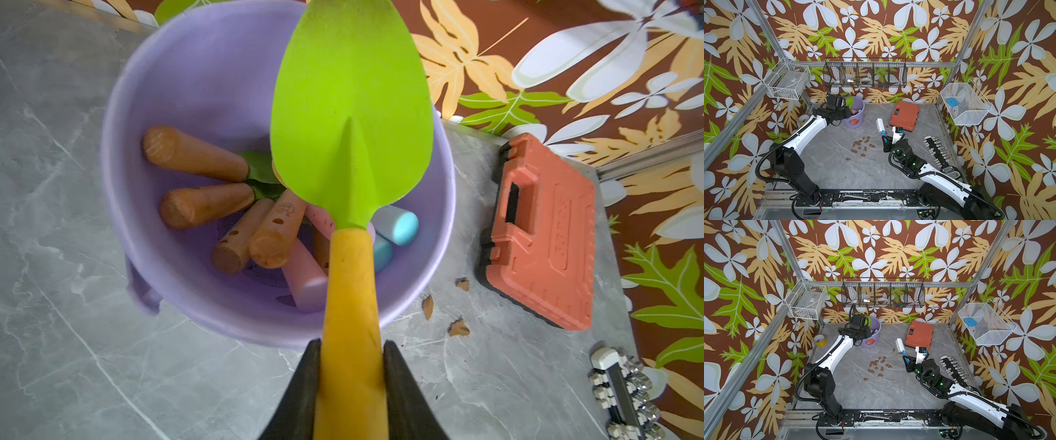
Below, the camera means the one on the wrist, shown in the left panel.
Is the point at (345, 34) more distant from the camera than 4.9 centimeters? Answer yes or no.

Yes.

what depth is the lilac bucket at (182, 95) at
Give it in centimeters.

15.3 centimeters.

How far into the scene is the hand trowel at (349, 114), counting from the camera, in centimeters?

11.3 centimeters.

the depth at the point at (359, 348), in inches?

3.1 inches.

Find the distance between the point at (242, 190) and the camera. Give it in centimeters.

19.5 centimeters.

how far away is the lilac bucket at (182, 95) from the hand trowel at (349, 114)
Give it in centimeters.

11.5 centimeters.

